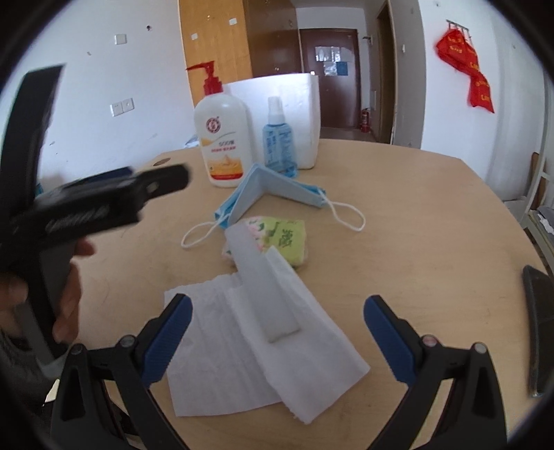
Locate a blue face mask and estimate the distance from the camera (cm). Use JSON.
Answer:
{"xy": [277, 189], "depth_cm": 26.4}

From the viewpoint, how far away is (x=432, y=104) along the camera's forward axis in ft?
3.137

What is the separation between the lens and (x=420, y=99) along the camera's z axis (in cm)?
104.2

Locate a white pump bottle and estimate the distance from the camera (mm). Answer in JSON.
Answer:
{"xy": [222, 138], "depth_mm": 267}

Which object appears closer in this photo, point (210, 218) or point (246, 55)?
point (210, 218)

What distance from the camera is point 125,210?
8.4cm

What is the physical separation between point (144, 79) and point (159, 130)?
0.429m

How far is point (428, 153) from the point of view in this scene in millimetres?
399

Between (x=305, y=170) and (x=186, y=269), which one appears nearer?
(x=186, y=269)

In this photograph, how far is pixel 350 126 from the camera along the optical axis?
3.452m

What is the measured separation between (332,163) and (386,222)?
0.582 feet

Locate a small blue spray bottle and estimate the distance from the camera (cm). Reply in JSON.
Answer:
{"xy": [279, 142], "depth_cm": 27.8}

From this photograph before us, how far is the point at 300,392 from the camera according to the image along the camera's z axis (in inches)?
3.94

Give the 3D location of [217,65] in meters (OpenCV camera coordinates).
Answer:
(-0.480, -1.360, 1.239)

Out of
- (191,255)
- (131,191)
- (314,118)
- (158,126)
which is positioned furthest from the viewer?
(158,126)

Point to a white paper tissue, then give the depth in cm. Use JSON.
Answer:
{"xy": [242, 353], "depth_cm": 12.7}

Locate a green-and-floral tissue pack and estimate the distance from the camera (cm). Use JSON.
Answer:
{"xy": [284, 239], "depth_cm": 18.7}

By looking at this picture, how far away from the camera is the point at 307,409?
0.301 feet

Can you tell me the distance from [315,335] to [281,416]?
60mm

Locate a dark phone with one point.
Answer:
(537,329)

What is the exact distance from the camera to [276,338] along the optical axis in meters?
0.130

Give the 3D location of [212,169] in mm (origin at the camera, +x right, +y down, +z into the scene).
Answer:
(-100, -102, 305)

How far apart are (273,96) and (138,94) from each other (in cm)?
136.2
